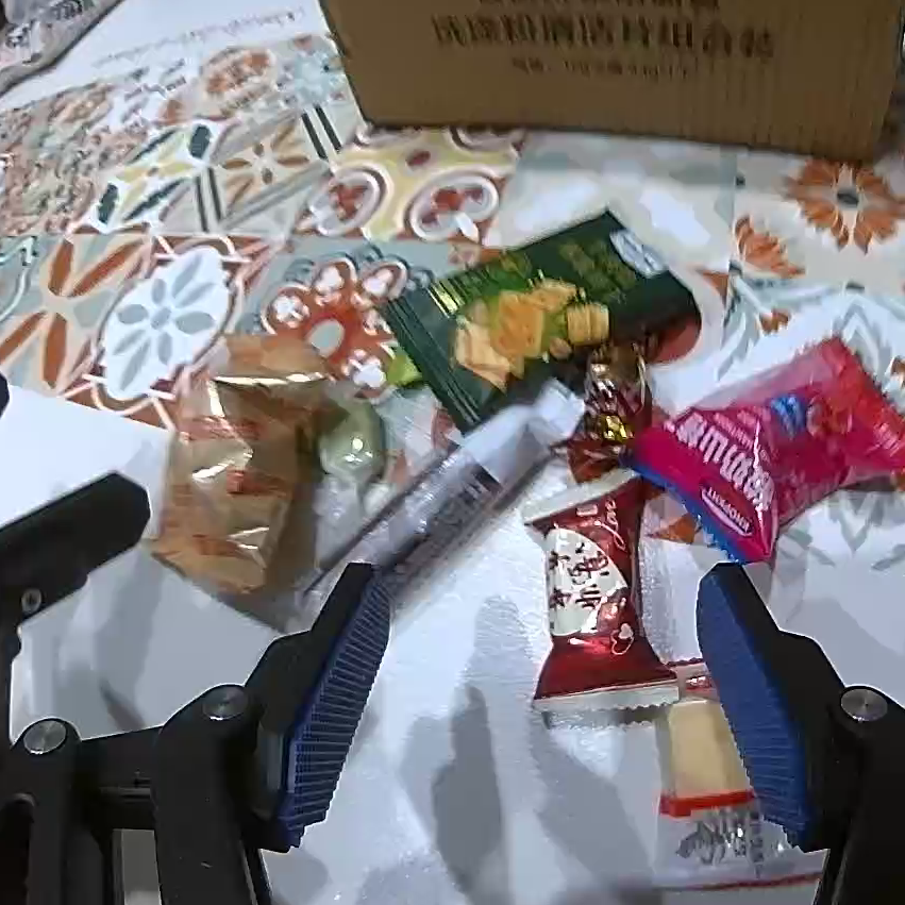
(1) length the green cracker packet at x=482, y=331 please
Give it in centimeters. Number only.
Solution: 8.5
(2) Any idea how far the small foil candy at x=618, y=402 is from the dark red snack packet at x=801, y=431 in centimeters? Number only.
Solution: 5.1
